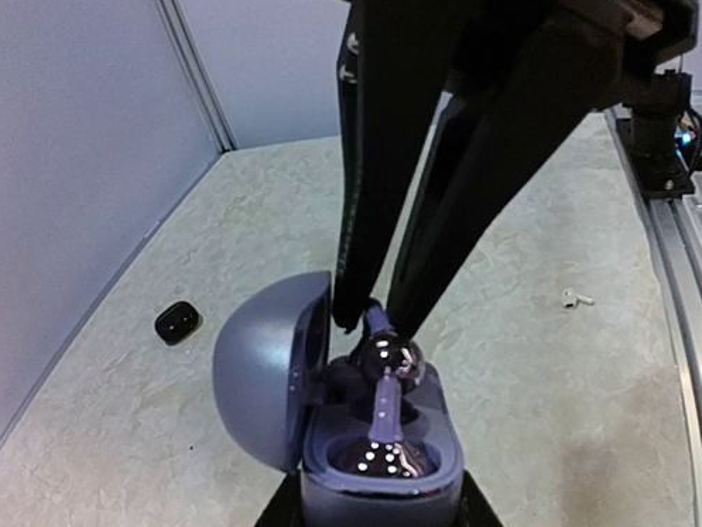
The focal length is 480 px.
**Question:** Would the point at (680, 523) be more than 60 cm from the camera in this shot? True or false?
**Answer:** false

**Question:** Is distance camera to the point at (514, 359) smaller than 51 cm? True or false?
**Answer:** true

**Question:** How far is the point at (9, 455) from where the picture was taken?
**Answer:** 45.1 cm

**Question:** How far does the point at (9, 455) sit from the point at (680, 523)?
**Answer:** 66.9 cm

**Question:** Answer this for the image: the point at (126, 448) closer to the camera than the point at (394, 314)? True or false?
**Answer:** false

**Question:** The point at (291, 31) vs the point at (377, 232), which is nearer the lens?
**Answer:** the point at (377, 232)

